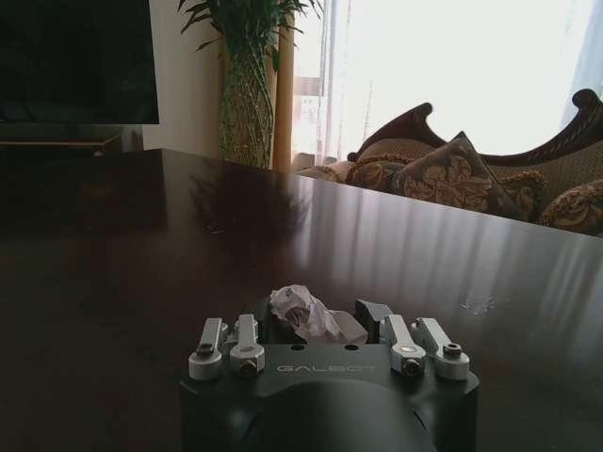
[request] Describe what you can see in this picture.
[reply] A dark gripper holds a crumpled piece of white paper over a shiny dark table, with a tall green plant, a carved sofa with patterned cushions and a bright window behind.
[request] how far apart the surface at (212,251) and the surface at (28,153)
[reply] approx. 217.8 centimeters
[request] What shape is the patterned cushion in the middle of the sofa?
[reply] Roughly square, resting on a corner
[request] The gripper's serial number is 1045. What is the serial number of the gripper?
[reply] 1045
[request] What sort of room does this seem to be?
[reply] It looks like a living room with a sofa, a screen and a bright curtained window.
[request] Let me know the depth of the surface at (522,74).
[reply] approx. 183.4 centimeters
